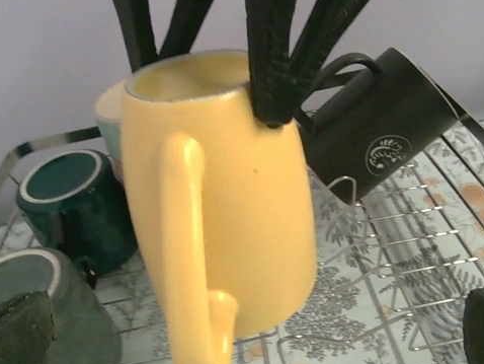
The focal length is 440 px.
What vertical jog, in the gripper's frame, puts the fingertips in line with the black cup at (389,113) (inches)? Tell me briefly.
The gripper should go 1.6 inches down.
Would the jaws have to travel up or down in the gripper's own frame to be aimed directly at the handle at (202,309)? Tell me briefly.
It's down in the gripper's frame.
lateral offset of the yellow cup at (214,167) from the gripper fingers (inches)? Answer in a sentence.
The off-center distance of the yellow cup at (214,167) from the gripper centerline is 0.5 inches to the left.
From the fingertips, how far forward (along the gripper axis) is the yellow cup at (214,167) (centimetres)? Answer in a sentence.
Ignoring sideways offset, the yellow cup at (214,167) is ahead of the fingertips along the tool axis by 5.9 centimetres.
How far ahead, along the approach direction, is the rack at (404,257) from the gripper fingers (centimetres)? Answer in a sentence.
The gripper's remaining advance to be level with the rack at (404,257) is 23.6 centimetres.
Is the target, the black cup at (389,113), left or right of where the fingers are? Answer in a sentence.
For alignment with the black cup at (389,113), the direction of travel is right.
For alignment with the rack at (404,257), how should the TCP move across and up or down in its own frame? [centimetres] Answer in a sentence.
Move the gripper 13.1 centimetres to the right and 16.6 centimetres down.
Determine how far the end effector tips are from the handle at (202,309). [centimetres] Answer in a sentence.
From the end effector fingertips to the handle at (202,309) it is 4.2 centimetres.
